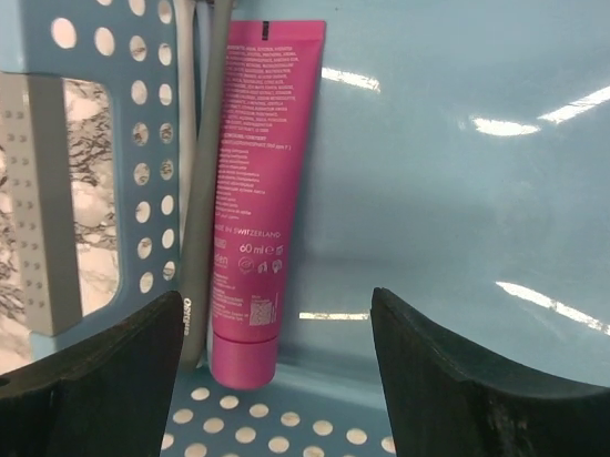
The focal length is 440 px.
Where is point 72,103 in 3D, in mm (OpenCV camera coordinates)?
(-113, -61, 209)

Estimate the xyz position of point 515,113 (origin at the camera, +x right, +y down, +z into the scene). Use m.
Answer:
(0.075, -0.041, 0.158)

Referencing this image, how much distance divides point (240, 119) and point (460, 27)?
87 mm

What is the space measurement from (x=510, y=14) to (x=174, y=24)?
0.399 ft

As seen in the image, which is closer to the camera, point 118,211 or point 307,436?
point 118,211

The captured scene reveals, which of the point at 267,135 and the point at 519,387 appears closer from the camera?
the point at 519,387

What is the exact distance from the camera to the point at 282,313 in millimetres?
189

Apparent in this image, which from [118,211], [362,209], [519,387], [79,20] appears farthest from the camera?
[362,209]

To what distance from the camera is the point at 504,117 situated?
15.9cm

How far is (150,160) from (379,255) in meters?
0.10

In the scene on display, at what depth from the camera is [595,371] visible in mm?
171

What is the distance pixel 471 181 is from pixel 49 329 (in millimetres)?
156

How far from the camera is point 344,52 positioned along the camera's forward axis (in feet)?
0.55

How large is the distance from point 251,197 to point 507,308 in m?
0.11

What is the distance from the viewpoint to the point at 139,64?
153 millimetres

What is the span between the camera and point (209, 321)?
192 millimetres

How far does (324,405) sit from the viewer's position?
0.20 metres

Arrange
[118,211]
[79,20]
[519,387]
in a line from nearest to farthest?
1. [519,387]
2. [79,20]
3. [118,211]

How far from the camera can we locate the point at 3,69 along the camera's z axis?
0.12 m

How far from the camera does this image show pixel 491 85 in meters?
0.16

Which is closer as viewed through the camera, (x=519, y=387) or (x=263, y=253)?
(x=519, y=387)

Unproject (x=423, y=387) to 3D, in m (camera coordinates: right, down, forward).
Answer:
(0.024, 0.033, 0.089)

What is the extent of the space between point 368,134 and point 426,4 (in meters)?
0.05
